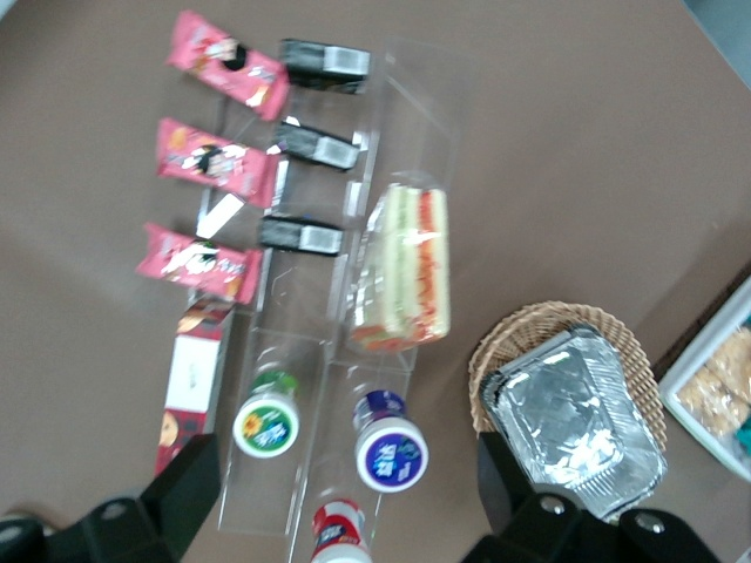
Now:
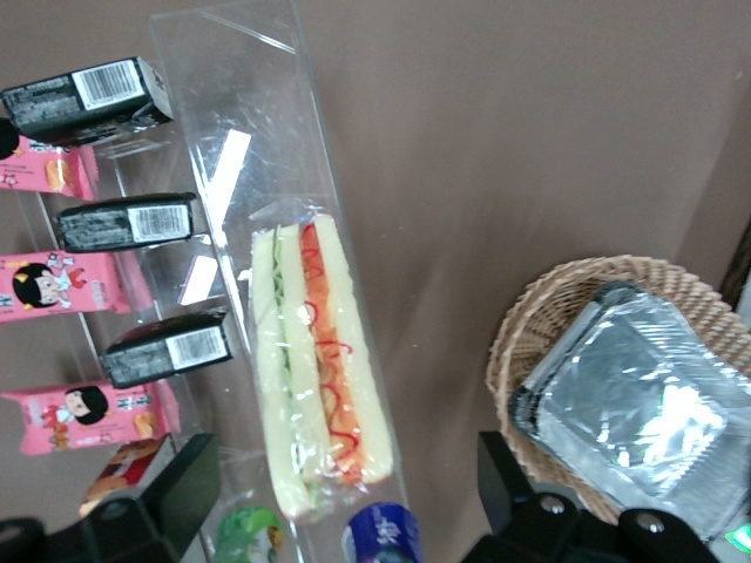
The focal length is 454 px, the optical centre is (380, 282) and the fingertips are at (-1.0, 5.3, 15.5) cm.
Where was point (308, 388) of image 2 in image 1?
[412, 275]
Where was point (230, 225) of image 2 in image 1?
[377, 174]
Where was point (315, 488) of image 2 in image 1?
[406, 322]
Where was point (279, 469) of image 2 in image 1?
[390, 305]
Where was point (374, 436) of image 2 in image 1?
[443, 313]
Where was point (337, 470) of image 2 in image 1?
[418, 320]
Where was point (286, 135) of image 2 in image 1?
[435, 134]
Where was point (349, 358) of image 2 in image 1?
[437, 270]
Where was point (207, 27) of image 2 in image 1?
[428, 57]
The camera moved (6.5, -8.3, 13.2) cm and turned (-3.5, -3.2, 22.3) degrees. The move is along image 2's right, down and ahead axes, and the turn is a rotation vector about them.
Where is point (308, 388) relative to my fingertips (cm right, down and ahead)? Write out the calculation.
In image 1: (412, 275)
Lens distortion: small
Without the rotation = (412, 275) rotated by (3.5, 3.2, -22.3) degrees = (427, 231)
Disparity in y = 231 - 388 = -157 px
Pixels from centre = 231 - 282 = -51 px
Depth = (focal length × move down - pixels from centre × move ahead) / disparity = (454 × (-8.3) - (-51) × 13.2) / (-157) = (-3768.2 - (-673.2)) / (-157) = -3095 / (-157) = 19.7 cm
Right of the camera = (x - centre x) × depth / focal length = (308 - 380) × 19.7 / 454 = -3.1 cm
Down from the camera = (y - centre y) × depth / focal length = (388 - 282) × 19.7 / 454 = 4.6 cm
Offset = (right, down, depth) - fingertips = (-3.1, 4.6, 19.7) - (-1.0, 5.3, 15.5) = (-2.1, -0.7, 4.2) cm
Would the fingertips close on that exact spot? no
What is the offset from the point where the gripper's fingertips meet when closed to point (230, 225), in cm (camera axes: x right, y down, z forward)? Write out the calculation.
In image 1: (377, 174)
Lens distortion: small
Without the rotation = (377, 174) rotated by (3.5, 3.2, -22.3) degrees = (355, 150)
Disparity in x = 355 - 230 = 125 px
Pixels from centre = 355 - 380 = -25 px
Depth = (focal length × move right - pixels from centre × move ahead) / disparity = (454 × 6.5 - (-25) × 13.2) / 125 = (2951 - (-330)) / 125 = 3281 / 125 = 26.2 cm
Right of the camera = (x - centre x) × depth / focal length = (230 - 380) × 26.2 / 454 = -8.7 cm
Down from the camera = (y - centre y) × depth / focal length = (225 - 282) × 26.2 / 454 = -3.3 cm
Offset = (right, down, depth) - fingertips = (-8.7, -3.3, 26.2) - (-1.0, 5.3, 15.5) = (-7.7, -8.6, 10.7) cm
Would the fingertips close on that exact spot? no
